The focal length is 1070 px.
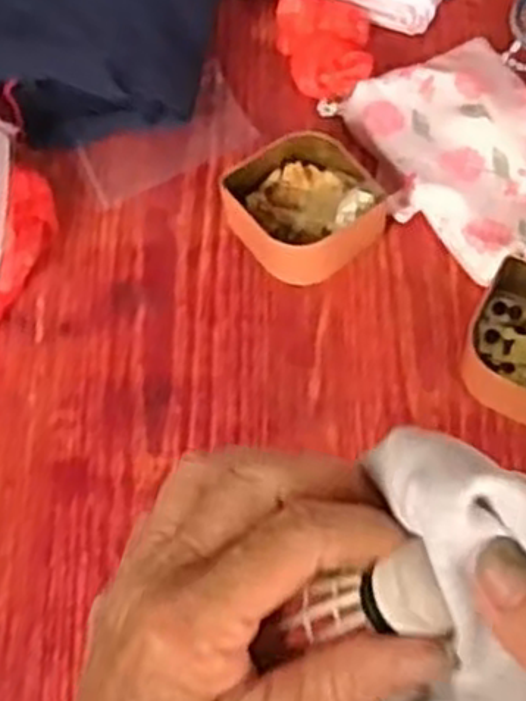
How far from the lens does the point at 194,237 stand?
87.6cm

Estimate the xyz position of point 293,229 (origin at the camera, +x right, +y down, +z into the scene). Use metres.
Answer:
(0.024, -0.096, 0.839)

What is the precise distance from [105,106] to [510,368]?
15.75 inches

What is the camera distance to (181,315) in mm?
853

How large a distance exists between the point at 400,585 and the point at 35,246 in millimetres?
622

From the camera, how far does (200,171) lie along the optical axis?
2.952 ft

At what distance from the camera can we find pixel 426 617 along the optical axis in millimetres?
285

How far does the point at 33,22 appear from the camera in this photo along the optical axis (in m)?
0.86

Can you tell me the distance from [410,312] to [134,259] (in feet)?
0.74

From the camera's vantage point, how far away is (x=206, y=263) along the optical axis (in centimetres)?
86.8

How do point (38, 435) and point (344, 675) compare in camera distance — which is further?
point (38, 435)

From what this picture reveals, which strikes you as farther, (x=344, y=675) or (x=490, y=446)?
(x=490, y=446)

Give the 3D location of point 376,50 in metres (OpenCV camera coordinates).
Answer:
(0.102, -0.269, 0.935)

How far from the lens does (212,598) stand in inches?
11.15

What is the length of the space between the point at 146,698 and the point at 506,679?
9.3cm

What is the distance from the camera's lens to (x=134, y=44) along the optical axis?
33.35 inches

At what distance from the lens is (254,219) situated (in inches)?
33.13

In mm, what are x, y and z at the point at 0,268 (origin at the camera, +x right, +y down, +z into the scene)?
(-194, -63, 821)

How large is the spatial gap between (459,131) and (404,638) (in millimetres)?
637

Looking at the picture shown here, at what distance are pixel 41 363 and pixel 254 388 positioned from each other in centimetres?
16.6
